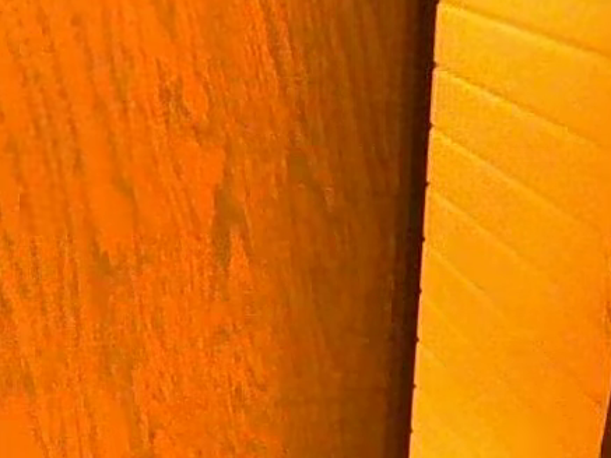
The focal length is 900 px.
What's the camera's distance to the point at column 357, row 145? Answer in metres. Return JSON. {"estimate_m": 0.450}
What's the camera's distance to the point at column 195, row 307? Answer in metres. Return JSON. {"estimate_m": 0.452}
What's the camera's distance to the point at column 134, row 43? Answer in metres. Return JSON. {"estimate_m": 0.395}
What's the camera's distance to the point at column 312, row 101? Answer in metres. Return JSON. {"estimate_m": 0.434}
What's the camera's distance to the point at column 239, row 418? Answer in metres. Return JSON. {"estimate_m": 0.485}
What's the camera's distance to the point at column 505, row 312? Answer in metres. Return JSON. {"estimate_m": 0.271}
